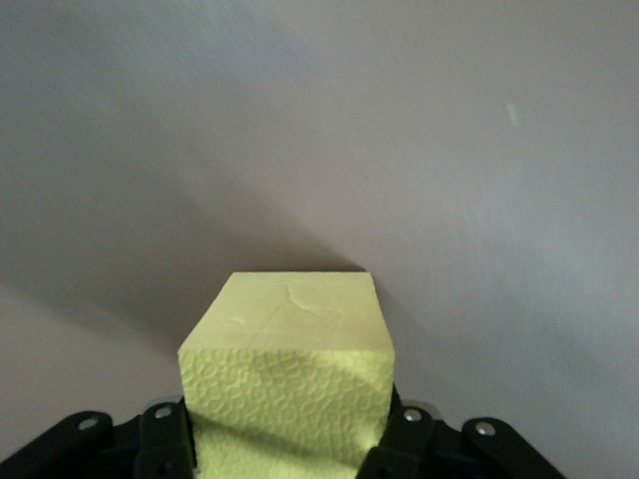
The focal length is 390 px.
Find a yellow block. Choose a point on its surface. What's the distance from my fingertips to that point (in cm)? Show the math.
Where the fingertips would meet: pixel (298, 390), depth: about 16.4 cm
Yellow block: pixel (287, 361), depth: about 10.9 cm
Forward = object depth - fingertip depth = 10.9 - 16.4 = -5.5 cm
Right of the fingertips: about 0.0 cm
Down from the fingertips: about -2.9 cm
Distance = sqrt(forward^2 + right^2 + down^2) = sqrt((-5.5)^2 + 0.0^2 + (-2.9)^2) = 6.2 cm
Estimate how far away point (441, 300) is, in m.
0.17
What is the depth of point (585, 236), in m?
0.16
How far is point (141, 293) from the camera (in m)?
0.17
